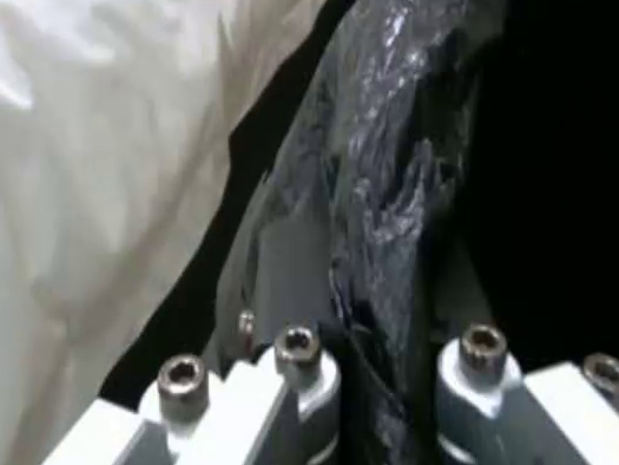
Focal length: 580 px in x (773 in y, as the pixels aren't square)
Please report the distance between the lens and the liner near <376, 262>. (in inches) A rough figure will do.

About 4 inches from the camera.

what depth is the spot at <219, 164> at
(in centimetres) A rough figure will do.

It's about 52 centimetres away.

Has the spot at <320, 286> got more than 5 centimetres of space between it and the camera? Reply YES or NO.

YES

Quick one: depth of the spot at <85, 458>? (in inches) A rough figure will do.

Somewhere near 3 inches.

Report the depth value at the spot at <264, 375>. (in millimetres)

About 89 millimetres.

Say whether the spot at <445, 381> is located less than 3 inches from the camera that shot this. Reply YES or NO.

NO

